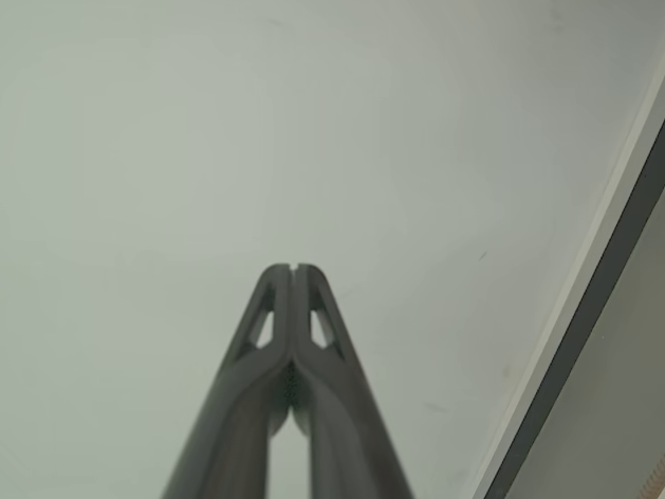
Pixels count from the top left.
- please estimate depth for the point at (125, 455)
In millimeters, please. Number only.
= 779
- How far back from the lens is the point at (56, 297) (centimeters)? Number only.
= 62.3
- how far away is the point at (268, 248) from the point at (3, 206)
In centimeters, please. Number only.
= 30.2
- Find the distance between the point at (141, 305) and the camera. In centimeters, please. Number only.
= 64.0
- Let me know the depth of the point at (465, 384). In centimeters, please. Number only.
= 76.6
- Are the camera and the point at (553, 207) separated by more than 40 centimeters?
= Yes
